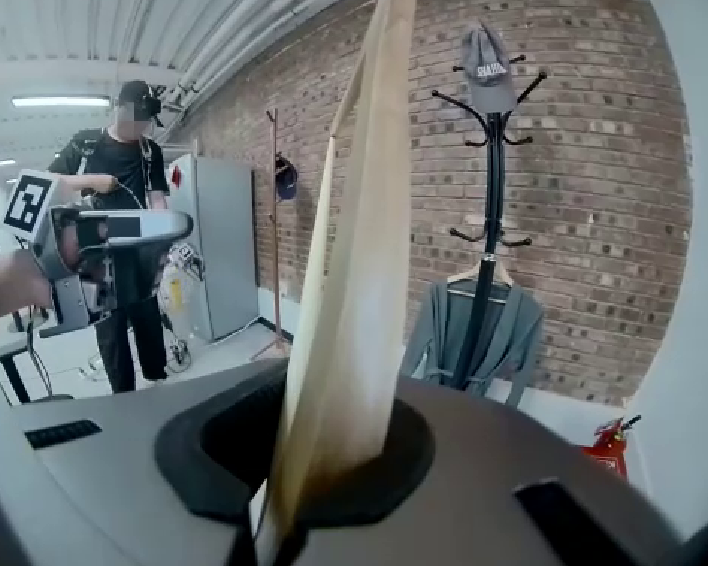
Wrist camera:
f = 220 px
Which is nearer to us in this shot, the spot at pixel (492, 277) or the spot at pixel (190, 297)?
spot at pixel (492, 277)
how far away is the spot at pixel (327, 64) from the camera in this shot
Report lengths in centimetres. Leave out the unit.
105
Which is at less depth: the spot at pixel (182, 306) or the coat rack seen at (493, 212)?
coat rack seen at (493, 212)
Checking: how far is the spot at pixel (239, 347) from my camera right now in centimetres? Leave out the unit.
170
